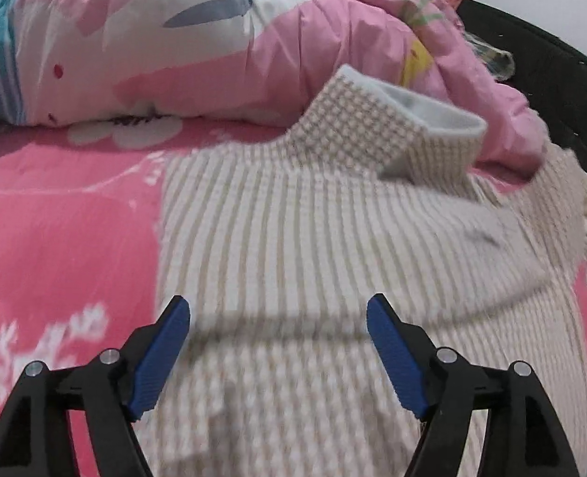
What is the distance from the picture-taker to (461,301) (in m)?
0.197

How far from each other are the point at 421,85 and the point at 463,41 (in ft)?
0.467

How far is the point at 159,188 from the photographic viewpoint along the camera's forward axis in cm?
26.9

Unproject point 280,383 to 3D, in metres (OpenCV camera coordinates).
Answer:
(-0.006, 0.083, 0.150)

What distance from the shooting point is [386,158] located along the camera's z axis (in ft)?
0.987

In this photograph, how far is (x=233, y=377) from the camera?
151 mm

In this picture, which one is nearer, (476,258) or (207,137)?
(476,258)

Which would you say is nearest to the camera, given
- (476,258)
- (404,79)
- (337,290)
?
(337,290)

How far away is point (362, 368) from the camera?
0.533 feet

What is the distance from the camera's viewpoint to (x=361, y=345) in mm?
172

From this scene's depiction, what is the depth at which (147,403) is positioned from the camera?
0.214 ft

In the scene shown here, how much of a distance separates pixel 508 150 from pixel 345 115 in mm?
320

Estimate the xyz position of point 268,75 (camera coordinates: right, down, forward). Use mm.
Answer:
(-26, -183, 288)

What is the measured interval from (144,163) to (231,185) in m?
0.134

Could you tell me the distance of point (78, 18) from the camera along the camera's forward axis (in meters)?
0.184

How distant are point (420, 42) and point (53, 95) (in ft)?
1.713

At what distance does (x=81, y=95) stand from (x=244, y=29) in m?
0.226

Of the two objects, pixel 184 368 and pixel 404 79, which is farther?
pixel 404 79

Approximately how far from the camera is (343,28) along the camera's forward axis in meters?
0.284

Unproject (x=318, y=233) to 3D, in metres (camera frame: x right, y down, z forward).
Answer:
(0.020, -0.004, 0.223)

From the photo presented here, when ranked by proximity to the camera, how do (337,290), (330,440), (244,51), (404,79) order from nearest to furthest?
(330,440), (337,290), (244,51), (404,79)

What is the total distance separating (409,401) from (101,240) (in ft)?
0.817

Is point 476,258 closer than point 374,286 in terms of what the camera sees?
No
